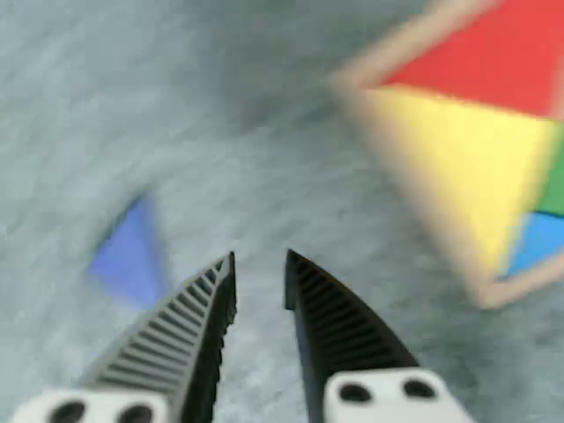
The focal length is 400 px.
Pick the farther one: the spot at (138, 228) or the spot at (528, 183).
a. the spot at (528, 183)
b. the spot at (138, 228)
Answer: b
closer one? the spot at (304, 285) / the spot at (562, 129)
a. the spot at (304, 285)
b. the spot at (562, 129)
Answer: a
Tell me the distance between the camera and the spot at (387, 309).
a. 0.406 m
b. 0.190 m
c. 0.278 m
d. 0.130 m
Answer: b
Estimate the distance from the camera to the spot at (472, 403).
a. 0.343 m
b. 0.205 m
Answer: b
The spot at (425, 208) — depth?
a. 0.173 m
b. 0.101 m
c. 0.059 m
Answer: a
